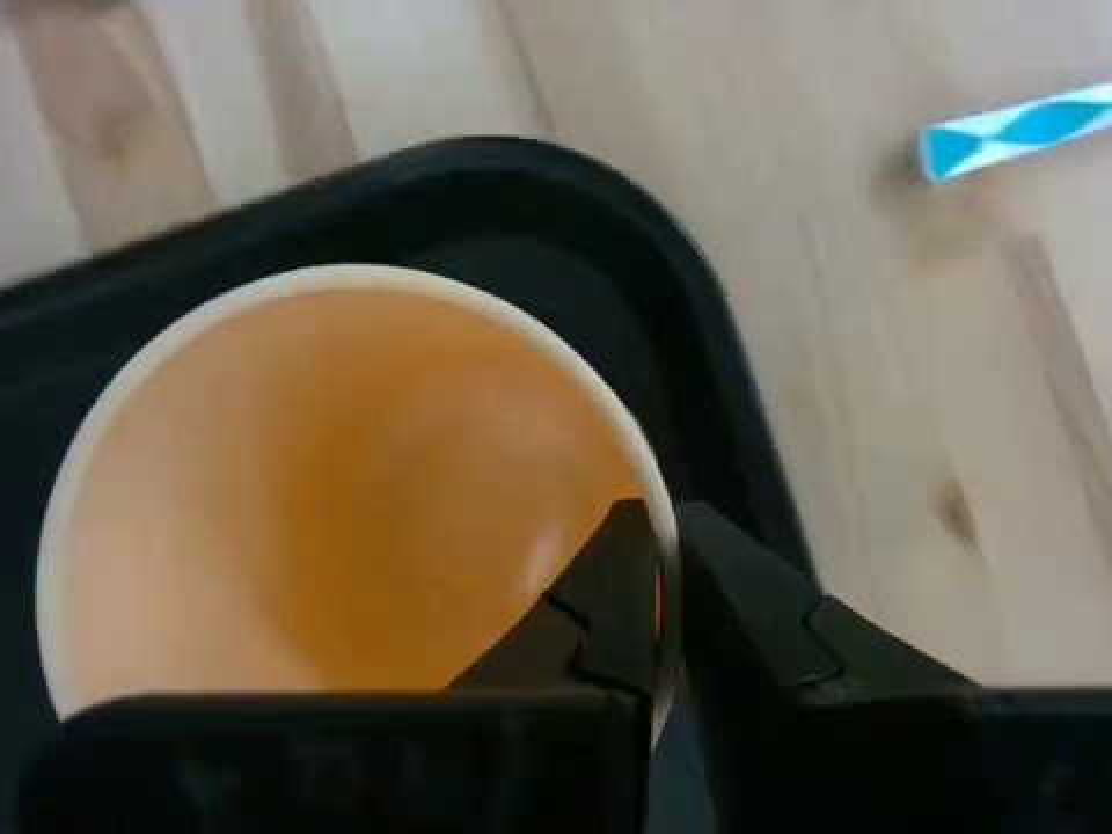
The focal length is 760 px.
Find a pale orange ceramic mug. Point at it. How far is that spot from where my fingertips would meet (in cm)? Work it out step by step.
Where the fingertips would meet: pixel (680, 542), depth ~ 10.9 cm
Pale orange ceramic mug: pixel (357, 455), depth ~ 13.3 cm
Ahead = object depth - fingertip depth = 13.3 - 10.9 = 2.4 cm
Right of the fingertips ~ -5.5 cm
Down from the fingertips ~ -1.1 cm
Straight-line distance = sqrt(ahead**2 + right**2 + down**2) = sqrt(2.4**2 + (-5.5)**2 + (-1.1)**2) = 6.1 cm
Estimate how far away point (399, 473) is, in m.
0.137
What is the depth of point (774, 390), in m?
0.212
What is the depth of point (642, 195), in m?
0.198
